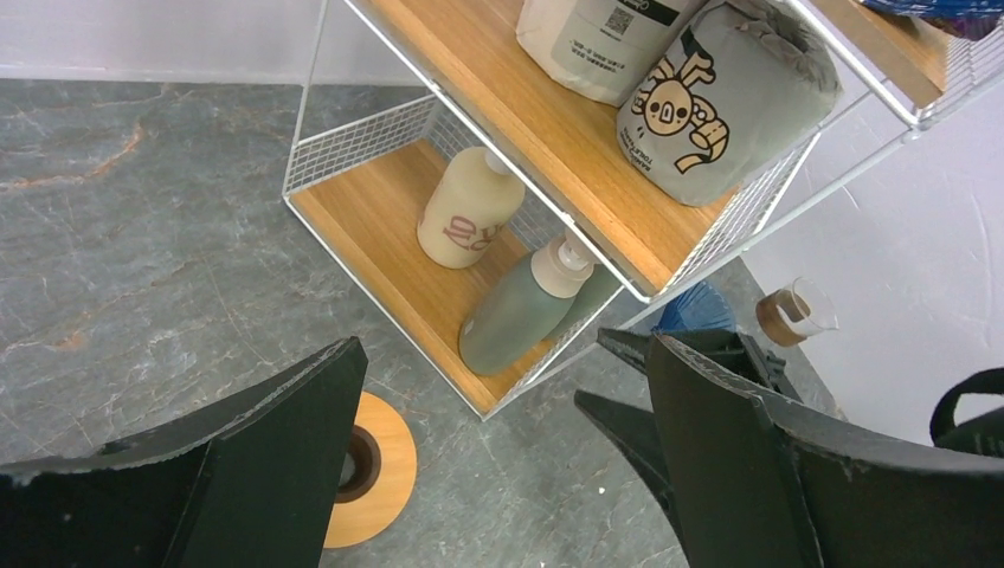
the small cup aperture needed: 0.070 meters
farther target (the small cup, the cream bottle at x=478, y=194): the small cup
